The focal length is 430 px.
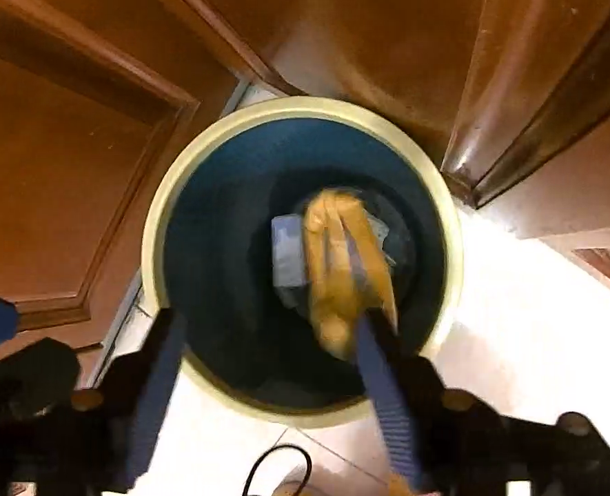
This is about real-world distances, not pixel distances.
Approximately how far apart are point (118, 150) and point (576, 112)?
37.3cm

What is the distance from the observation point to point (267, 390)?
0.322 metres

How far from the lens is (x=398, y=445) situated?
0.078 m

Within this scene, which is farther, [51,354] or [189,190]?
[189,190]

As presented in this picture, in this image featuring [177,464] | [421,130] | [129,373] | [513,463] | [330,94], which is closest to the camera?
[513,463]

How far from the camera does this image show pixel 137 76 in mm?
330

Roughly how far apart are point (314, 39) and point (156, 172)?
0.975ft

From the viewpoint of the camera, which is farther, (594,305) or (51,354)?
(594,305)

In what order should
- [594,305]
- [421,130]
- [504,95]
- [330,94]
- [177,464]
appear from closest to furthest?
[504,95], [421,130], [330,94], [594,305], [177,464]

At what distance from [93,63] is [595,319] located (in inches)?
23.02

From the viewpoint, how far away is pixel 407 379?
0.272 feet

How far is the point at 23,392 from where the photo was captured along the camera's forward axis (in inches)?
3.28

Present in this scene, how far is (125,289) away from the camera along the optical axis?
0.518 meters

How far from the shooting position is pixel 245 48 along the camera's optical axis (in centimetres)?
30.9

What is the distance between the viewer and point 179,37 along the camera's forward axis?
1.120 ft

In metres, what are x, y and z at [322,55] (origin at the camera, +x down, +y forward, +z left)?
(-0.108, 0.222, -0.011)

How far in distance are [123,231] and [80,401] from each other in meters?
0.405

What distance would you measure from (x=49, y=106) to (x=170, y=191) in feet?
0.388

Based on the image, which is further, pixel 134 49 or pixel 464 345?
pixel 464 345

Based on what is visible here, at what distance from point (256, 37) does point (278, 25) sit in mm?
52

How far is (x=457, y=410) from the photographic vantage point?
0.239ft

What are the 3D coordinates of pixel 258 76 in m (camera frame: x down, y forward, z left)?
(-0.171, 0.397, 0.045)

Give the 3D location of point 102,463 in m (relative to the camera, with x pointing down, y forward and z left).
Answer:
(0.040, 0.063, 0.035)
